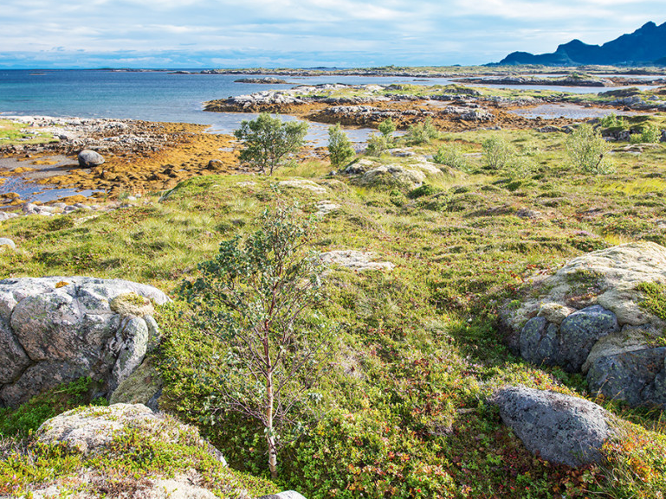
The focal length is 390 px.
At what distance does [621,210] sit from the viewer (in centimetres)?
2146

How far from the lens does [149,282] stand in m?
15.9

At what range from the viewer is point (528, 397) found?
28.9 ft

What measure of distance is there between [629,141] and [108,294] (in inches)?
3009

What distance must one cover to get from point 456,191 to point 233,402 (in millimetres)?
25317

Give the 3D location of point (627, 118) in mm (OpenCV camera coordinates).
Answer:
(58410, -26143, 74681)

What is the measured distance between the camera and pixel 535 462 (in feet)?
25.8

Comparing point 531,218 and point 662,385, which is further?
point 531,218

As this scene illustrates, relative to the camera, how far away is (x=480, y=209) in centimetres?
2482

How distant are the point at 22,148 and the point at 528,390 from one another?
8232 centimetres

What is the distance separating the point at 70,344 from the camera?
10714 millimetres

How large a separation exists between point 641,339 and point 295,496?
897 centimetres

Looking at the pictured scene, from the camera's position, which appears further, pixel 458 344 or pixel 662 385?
pixel 458 344

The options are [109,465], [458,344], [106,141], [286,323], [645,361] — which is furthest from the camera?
[106,141]

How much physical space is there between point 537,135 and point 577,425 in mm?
75591

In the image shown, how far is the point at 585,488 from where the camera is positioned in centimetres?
711

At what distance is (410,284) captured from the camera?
591 inches

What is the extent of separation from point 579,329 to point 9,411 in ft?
49.1

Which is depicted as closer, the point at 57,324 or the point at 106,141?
the point at 57,324

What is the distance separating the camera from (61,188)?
47.5m

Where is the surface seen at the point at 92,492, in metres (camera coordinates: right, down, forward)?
(-3.38, 3.41, 5.69)

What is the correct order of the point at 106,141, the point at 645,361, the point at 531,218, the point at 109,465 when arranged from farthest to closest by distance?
the point at 106,141 → the point at 531,218 → the point at 645,361 → the point at 109,465

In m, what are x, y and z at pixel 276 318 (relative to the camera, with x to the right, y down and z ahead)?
(-1.07, 1.32, 7.57)
